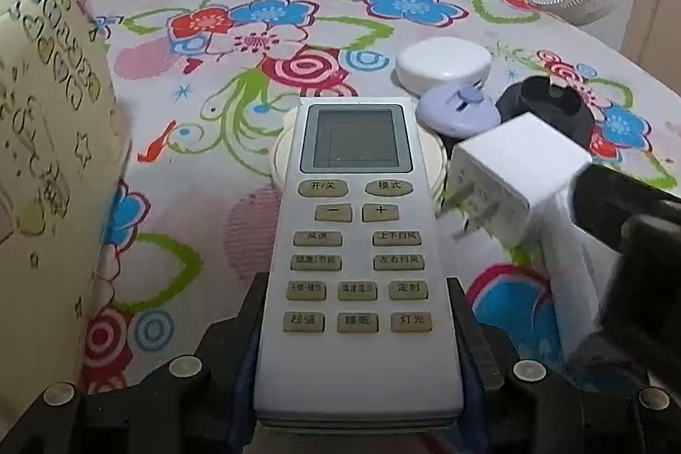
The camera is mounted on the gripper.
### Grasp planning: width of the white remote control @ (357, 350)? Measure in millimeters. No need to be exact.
Probably around 42 millimeters.

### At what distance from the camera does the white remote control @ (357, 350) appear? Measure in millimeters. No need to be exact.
I'd say 88 millimeters.

